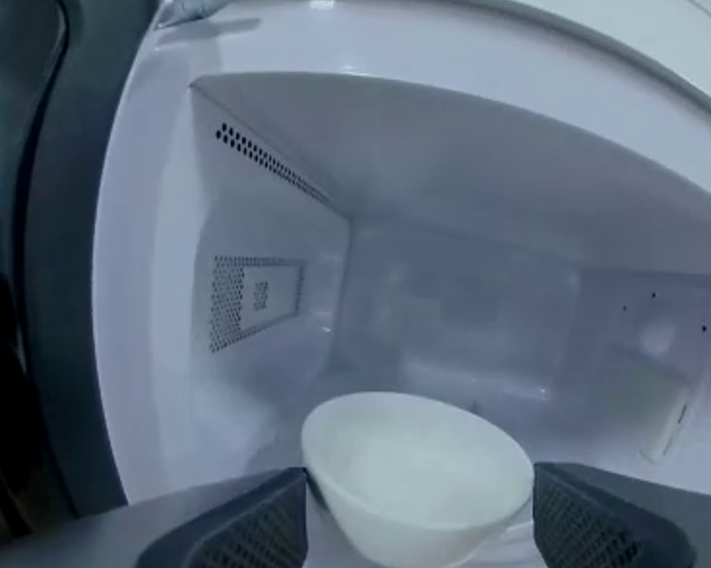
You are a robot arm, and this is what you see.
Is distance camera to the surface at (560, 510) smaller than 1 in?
no
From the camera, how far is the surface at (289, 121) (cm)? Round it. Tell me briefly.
Relative to the camera, the surface at (289, 121) sits at a depth of 10 cm.
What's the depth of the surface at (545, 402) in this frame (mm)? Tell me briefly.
The surface at (545, 402) appears at a camera distance of 275 mm.
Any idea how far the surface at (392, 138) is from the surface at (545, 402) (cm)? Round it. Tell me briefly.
The surface at (392, 138) and the surface at (545, 402) are 33 cm apart.
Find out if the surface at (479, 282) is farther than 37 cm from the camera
no
